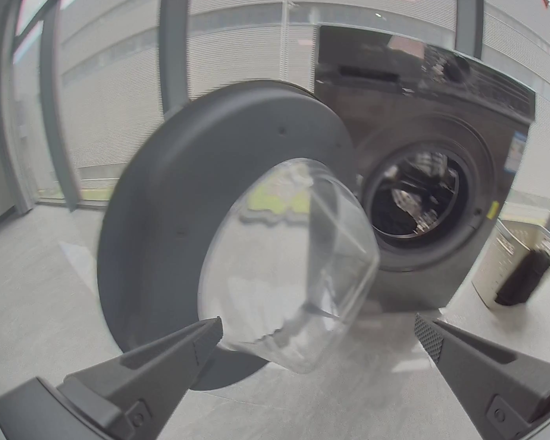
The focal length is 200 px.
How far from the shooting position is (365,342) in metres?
0.584

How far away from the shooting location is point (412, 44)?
0.837 ft

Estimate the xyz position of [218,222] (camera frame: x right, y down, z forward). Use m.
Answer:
(-0.049, 0.002, 0.176)

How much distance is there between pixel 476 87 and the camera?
245 millimetres

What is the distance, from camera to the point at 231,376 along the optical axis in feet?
0.863

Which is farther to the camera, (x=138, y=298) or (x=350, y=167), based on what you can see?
(x=350, y=167)

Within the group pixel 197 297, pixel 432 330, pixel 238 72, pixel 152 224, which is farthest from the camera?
pixel 238 72

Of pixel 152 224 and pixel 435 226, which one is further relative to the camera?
pixel 435 226

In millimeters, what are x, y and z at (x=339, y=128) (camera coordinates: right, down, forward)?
(89, -132, 266)

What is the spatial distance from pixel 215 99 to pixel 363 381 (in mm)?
734

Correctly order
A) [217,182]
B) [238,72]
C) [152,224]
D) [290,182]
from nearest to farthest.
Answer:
[152,224] → [217,182] → [290,182] → [238,72]

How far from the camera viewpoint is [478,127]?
0.290 m

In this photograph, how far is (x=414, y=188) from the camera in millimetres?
689

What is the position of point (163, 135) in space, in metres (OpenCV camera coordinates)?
(-0.078, -0.057, 0.128)

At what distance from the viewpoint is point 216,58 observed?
0.880 meters

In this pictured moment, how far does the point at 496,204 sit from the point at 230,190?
2.220ft

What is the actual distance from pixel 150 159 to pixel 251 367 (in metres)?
0.337

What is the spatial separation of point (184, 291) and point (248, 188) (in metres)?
0.109

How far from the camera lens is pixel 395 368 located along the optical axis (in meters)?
0.486

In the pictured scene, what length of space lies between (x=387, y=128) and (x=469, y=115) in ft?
0.671

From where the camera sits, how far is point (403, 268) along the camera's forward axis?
21.08 inches

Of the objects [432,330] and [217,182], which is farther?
[217,182]

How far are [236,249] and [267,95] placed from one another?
0.474 ft
